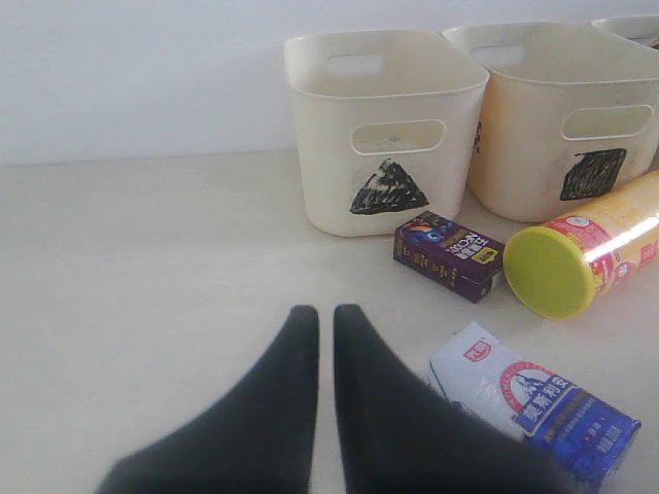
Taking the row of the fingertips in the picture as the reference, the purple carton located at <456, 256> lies above it.
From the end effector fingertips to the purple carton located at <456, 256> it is 29.7 centimeters.
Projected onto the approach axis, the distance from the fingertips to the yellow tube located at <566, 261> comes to 20.8 centimeters.
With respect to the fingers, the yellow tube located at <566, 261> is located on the right.
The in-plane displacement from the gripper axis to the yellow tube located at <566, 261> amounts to 15.7 centimeters right and 7.0 centimeters down.
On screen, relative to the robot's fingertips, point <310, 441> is lower.
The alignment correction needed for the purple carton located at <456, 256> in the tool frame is 10.0 centimeters right and 9.2 centimeters down.
